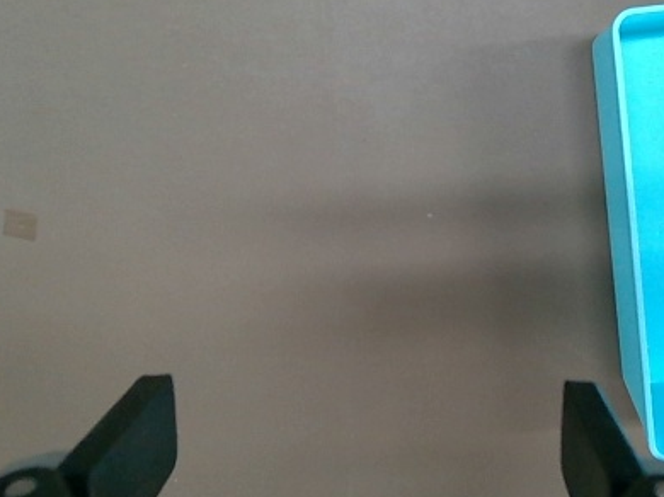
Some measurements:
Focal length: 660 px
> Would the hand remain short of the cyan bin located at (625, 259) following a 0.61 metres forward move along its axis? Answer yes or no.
No
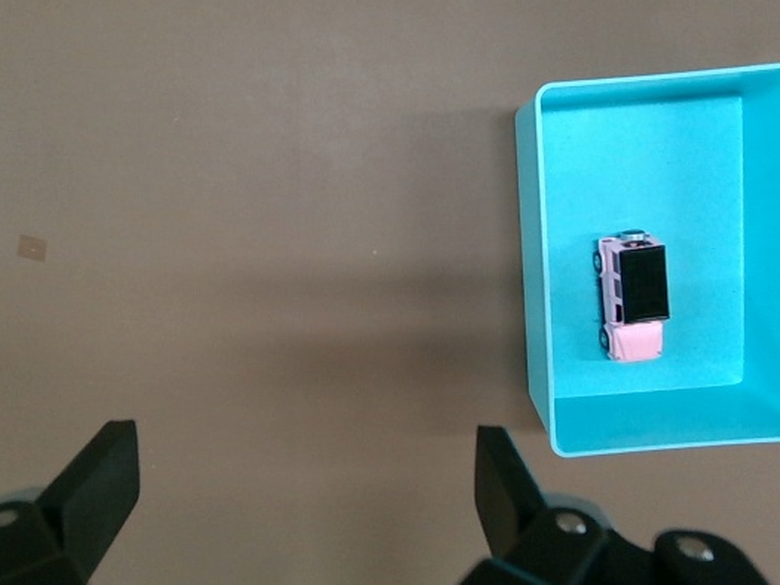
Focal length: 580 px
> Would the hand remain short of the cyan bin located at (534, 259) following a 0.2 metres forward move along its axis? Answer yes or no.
Yes
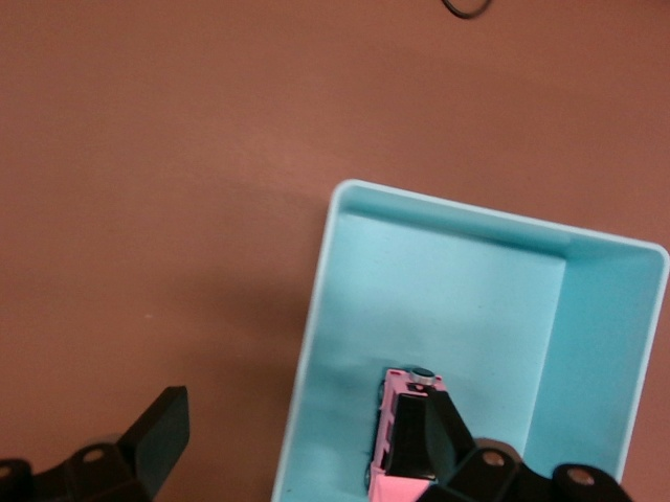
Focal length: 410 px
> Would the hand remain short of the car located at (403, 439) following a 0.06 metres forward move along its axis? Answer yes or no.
Yes
